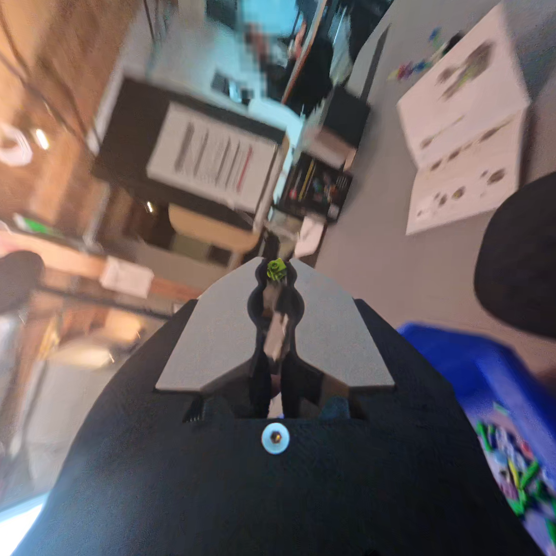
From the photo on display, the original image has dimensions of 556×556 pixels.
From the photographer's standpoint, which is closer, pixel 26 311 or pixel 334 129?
pixel 334 129

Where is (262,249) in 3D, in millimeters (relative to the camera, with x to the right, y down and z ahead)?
(-143, -262, 2120)

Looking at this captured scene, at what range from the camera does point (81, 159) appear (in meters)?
3.69

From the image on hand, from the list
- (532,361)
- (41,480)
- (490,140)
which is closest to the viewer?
(532,361)

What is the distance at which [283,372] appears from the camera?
19.90 inches

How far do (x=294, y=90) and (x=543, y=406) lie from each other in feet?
10.51

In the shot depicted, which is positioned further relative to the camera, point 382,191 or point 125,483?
point 382,191

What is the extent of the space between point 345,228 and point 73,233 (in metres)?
4.96

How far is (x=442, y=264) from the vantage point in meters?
0.26

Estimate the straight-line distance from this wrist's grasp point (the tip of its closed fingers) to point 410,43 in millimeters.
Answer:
644

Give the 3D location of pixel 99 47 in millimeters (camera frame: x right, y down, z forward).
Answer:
(-2658, -3438, 3473)

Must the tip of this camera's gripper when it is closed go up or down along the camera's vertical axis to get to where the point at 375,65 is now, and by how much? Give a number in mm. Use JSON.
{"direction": "up", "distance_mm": 556}

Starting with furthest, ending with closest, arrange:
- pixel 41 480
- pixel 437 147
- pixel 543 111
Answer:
1. pixel 41 480
2. pixel 437 147
3. pixel 543 111

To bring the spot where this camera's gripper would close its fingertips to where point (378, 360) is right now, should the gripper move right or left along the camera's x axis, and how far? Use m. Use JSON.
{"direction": "right", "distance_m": 0.031}

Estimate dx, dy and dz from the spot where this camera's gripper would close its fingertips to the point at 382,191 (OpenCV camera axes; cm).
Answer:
(18.2, -14.1, 26.3)

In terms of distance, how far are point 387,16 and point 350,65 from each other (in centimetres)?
340.5

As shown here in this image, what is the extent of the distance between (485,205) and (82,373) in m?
5.49

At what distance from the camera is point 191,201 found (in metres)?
0.59

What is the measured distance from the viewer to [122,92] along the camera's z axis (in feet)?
1.93

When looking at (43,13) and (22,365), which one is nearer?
(43,13)

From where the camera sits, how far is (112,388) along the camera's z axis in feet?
0.21

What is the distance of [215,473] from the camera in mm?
44

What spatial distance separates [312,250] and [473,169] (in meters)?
0.38

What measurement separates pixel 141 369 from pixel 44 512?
0.098ft

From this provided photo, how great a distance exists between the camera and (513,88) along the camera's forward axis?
227mm

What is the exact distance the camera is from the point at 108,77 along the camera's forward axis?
3727mm

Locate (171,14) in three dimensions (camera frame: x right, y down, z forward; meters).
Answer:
(-1.937, -4.789, 4.247)
